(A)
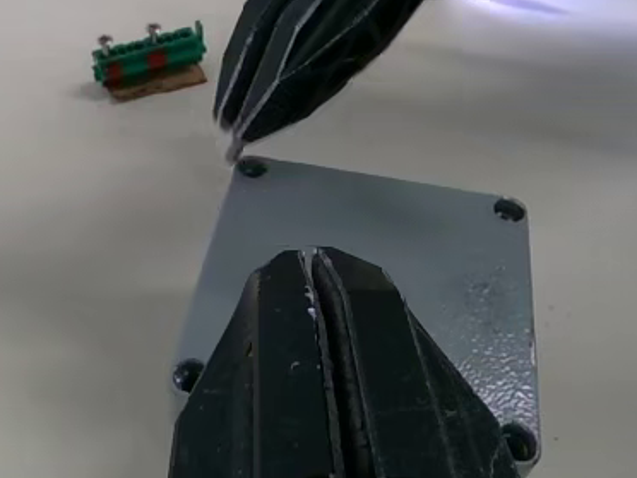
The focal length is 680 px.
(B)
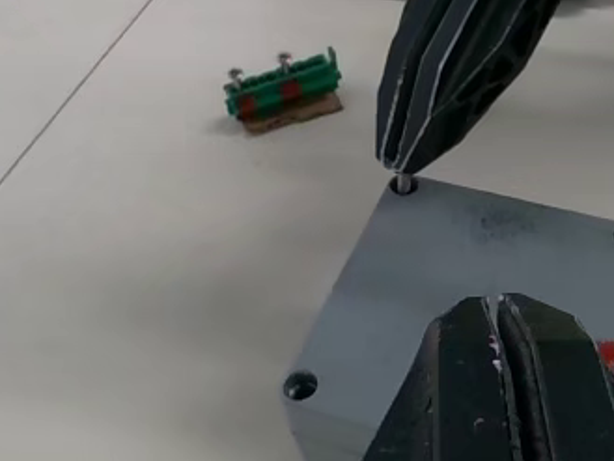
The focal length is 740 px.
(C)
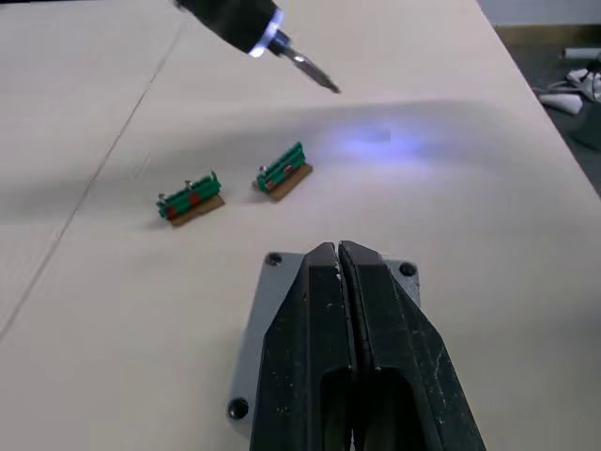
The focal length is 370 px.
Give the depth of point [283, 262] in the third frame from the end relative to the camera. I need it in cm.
The depth is 8.5 centimeters.
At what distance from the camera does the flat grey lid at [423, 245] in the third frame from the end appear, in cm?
Around 16.2 centimeters.
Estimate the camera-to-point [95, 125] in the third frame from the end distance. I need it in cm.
Its depth is about 26.3 centimeters.
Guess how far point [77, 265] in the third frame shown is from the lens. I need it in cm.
It's roughly 26.0 centimeters from the lens.
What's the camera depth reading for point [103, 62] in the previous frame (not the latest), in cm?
35.5 centimeters, roughly.
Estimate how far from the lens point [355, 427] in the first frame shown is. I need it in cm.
The camera is 6.3 centimeters from point [355, 427] in the first frame shown.
